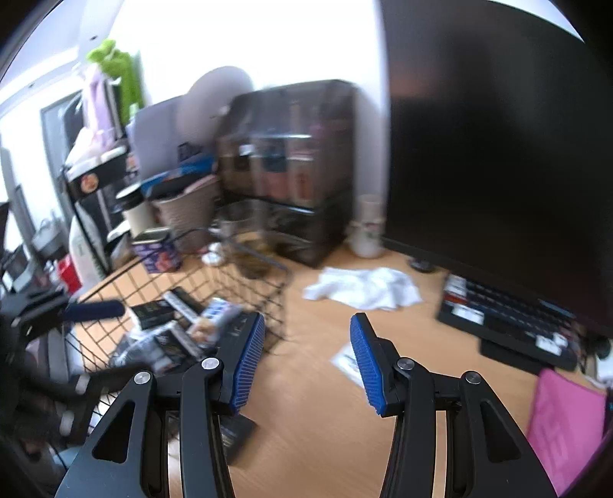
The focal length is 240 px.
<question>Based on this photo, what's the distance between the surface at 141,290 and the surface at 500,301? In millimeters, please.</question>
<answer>About 661 millimeters</answer>
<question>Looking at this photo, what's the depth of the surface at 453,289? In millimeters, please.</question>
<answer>About 314 millimeters</answer>
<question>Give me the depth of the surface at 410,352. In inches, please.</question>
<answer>About 10.7 inches</answer>
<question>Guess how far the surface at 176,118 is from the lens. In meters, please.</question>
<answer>About 0.359 meters</answer>
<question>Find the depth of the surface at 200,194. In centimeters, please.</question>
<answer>About 44.1 centimeters</answer>
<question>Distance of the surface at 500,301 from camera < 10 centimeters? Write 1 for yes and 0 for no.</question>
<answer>0</answer>
